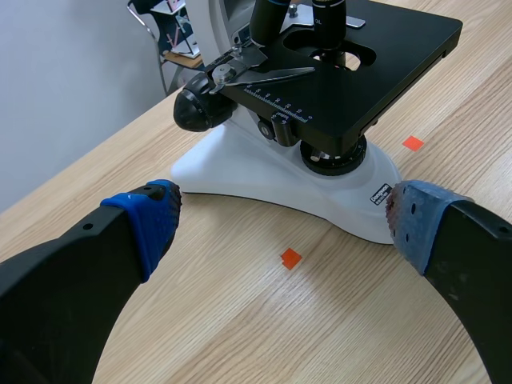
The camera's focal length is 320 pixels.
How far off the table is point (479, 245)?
23.8 centimetres
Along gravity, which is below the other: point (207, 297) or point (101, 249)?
point (207, 297)
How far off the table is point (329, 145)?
17.6 centimetres
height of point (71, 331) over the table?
25.5 centimetres
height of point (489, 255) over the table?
23.9 centimetres
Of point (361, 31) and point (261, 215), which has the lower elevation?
point (261, 215)
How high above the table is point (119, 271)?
24.6 centimetres
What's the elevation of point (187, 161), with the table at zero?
4.9 centimetres
